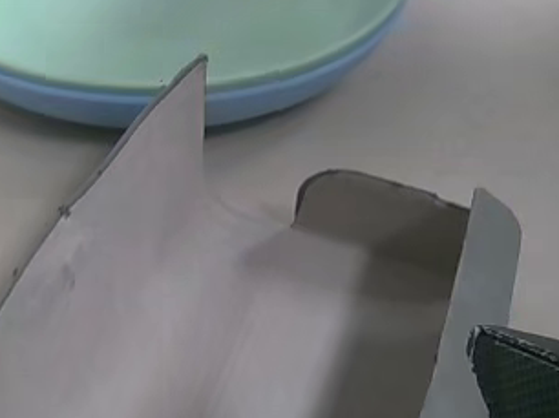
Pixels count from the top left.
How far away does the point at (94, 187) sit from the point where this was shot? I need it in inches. 5.8 inches.
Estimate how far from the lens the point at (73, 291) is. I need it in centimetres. 15.2 centimetres.
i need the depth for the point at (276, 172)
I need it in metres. 0.238 metres.
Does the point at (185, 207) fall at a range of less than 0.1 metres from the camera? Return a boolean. False
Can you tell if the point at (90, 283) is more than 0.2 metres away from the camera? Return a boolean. False
